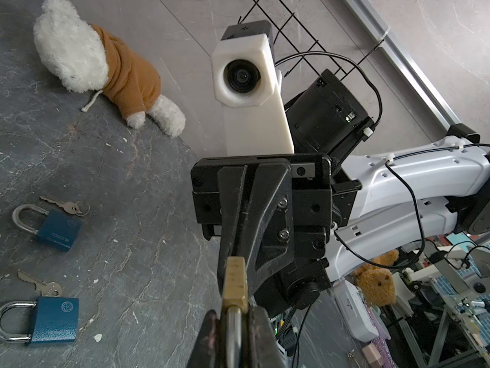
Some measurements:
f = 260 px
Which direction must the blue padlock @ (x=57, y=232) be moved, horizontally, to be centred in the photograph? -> right
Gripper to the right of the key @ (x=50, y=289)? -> yes
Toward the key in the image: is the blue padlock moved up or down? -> down
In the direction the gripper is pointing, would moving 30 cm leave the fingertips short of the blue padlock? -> no
